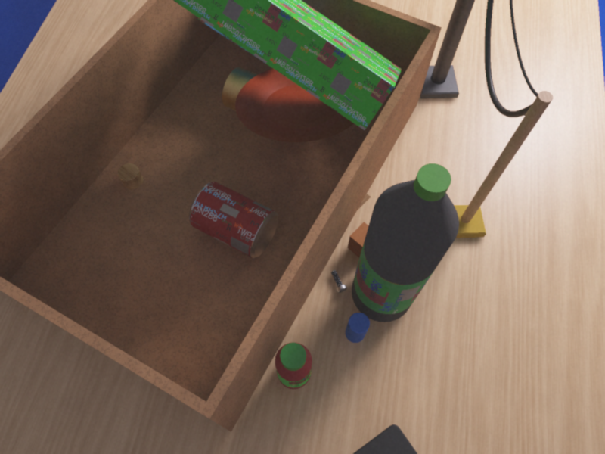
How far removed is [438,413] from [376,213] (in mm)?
309

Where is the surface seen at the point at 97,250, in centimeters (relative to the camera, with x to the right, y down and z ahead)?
(-30.5, 3.4, 74.4)

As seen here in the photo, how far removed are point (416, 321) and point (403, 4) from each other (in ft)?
2.083

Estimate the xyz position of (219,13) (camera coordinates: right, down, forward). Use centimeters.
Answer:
(-9.2, -23.6, 55.6)

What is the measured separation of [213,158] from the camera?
816mm

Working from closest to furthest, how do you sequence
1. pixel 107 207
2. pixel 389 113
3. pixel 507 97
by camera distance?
pixel 389 113 < pixel 107 207 < pixel 507 97

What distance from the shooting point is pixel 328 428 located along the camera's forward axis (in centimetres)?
64.0

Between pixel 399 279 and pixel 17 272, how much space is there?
0.551 meters

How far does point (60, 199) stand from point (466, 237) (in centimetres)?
61.0

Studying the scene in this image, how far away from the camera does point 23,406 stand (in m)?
0.649

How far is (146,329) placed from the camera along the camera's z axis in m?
0.692

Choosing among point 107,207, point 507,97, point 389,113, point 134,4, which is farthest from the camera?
point 134,4

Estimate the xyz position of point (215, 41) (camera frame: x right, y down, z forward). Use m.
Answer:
(-0.162, -0.345, 0.931)

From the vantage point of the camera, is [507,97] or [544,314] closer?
[544,314]

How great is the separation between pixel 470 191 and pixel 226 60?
486 millimetres

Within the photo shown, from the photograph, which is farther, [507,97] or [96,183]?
[507,97]

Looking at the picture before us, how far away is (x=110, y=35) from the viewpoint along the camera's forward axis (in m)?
0.940

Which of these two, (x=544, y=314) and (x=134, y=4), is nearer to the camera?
(x=544, y=314)

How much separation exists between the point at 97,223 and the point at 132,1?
488 mm

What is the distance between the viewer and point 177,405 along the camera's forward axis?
2.135 feet

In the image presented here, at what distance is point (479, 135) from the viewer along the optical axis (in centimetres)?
84.4

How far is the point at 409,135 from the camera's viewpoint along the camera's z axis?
0.842 meters

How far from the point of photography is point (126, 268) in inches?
28.78
